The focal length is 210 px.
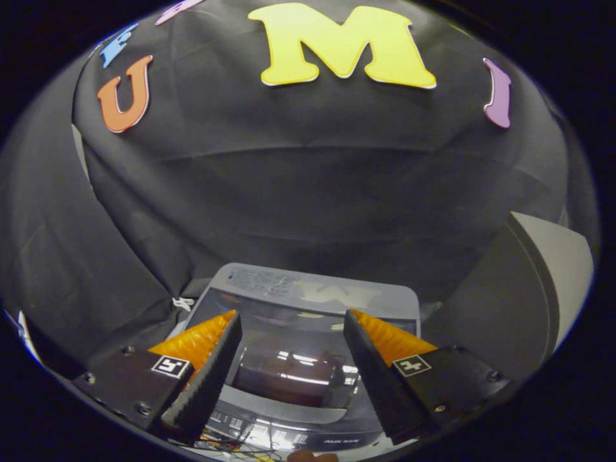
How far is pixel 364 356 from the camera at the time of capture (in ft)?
0.315

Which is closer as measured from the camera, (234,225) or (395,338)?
(395,338)

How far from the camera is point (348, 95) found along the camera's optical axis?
0.652 feet

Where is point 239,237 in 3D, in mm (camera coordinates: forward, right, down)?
(430, -149, 15)

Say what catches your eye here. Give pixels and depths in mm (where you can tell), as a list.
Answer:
- black cloth wall (296, 179): 313 mm
- washing machine lid (299, 369)
- control panel (276, 436)

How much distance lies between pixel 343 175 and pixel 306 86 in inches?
6.26

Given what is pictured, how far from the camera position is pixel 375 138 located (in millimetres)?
243

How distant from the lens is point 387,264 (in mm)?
422

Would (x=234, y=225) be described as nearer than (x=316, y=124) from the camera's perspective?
No

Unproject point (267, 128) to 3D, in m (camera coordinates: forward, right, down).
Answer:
(0.250, -0.053, -0.163)

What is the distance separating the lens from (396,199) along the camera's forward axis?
1.025 ft

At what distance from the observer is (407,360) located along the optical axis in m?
0.068

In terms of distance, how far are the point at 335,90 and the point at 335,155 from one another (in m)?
0.109

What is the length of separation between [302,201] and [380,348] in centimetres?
28.9

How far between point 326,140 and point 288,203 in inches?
5.57

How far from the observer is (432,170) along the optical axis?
0.262m

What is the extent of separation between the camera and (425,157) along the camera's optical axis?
0.249 meters

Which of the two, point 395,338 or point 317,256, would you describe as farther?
point 317,256
